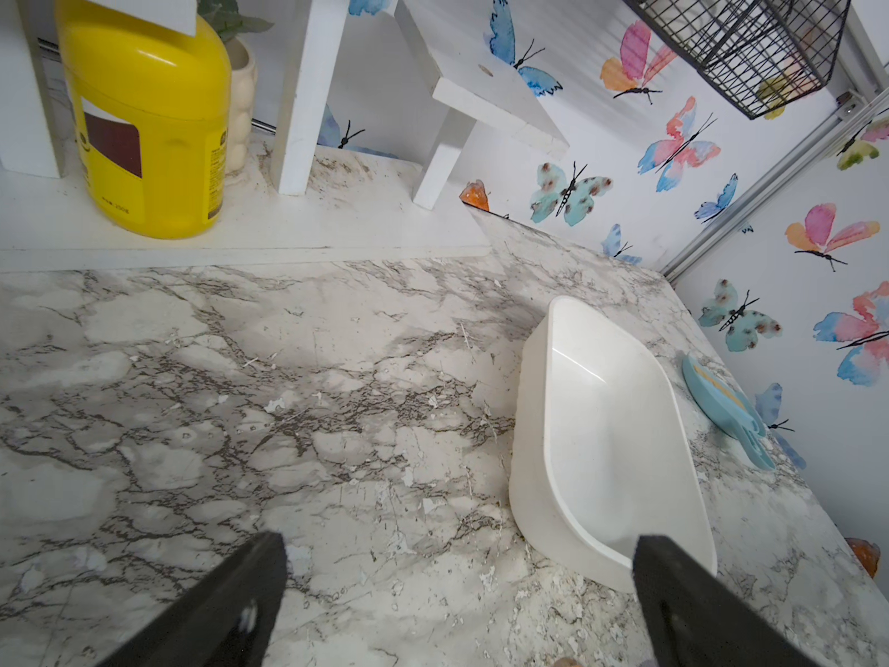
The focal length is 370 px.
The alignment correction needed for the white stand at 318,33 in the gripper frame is 9.4 centimeters to the left and 14.7 centimeters up.
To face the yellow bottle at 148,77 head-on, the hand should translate 15.0 centimeters to the left and 11.3 centimeters up.
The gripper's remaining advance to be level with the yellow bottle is 15.3 centimeters.
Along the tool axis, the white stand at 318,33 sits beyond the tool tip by 24.9 centimeters.
